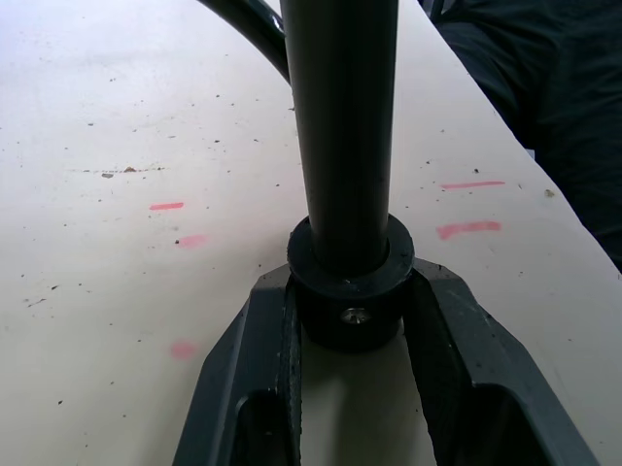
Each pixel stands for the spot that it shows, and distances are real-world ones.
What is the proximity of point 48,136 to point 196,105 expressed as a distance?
0.201 ft

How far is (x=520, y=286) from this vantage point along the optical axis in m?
0.110

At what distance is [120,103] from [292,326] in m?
0.148

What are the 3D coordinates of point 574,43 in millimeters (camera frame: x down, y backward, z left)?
(-266, -526, -372)

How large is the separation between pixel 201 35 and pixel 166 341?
0.183 meters

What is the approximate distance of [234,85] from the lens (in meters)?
0.181

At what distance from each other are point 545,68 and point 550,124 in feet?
0.274

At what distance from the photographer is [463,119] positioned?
167 mm

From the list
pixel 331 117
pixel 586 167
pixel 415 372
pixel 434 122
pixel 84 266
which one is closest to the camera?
pixel 331 117

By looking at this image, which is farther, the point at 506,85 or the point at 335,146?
the point at 506,85

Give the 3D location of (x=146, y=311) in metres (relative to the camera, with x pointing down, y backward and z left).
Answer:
(0.021, -0.103, 0.044)

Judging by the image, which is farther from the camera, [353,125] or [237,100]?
[237,100]

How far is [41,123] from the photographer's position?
0.524ft

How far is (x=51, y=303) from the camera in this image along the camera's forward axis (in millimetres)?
105

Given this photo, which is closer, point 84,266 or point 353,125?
point 353,125

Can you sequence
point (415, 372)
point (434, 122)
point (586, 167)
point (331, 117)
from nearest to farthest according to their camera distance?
point (331, 117), point (415, 372), point (434, 122), point (586, 167)

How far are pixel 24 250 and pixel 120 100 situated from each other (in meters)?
0.085

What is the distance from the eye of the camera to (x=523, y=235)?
0.403 feet

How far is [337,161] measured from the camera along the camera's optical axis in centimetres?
6.6

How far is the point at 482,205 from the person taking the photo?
0.433ft

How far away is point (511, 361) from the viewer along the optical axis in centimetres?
6.1

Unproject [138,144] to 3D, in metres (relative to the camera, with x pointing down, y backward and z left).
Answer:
(-0.036, -0.152, 0.069)

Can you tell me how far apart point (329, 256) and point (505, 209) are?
0.082 metres
